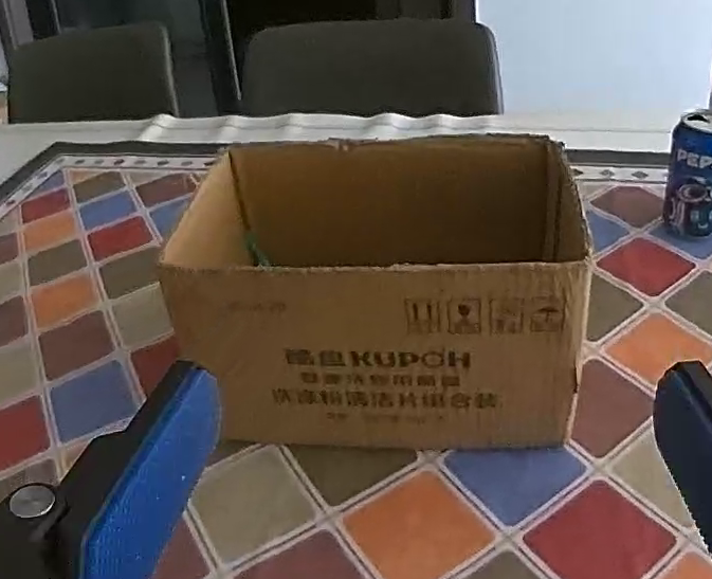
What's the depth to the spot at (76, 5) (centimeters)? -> 185.5
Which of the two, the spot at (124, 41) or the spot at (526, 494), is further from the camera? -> spot at (124, 41)
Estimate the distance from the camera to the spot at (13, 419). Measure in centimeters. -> 46.5
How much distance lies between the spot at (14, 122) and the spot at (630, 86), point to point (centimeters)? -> 139.0
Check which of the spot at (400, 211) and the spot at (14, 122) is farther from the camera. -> spot at (14, 122)
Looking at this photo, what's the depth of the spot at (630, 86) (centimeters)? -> 144.9
